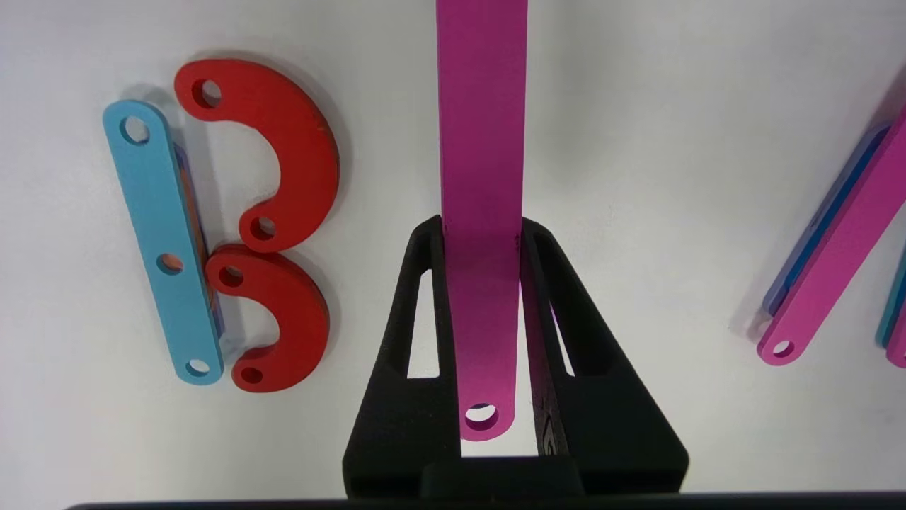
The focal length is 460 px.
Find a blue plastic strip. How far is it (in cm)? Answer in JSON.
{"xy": [146, 161], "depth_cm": 15.6}
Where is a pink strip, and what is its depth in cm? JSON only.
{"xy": [483, 29], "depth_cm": 10.0}
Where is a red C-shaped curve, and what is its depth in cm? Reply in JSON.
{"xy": [265, 103], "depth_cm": 15.3}
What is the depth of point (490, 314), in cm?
12.7
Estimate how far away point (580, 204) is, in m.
0.18
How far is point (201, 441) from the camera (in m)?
0.23
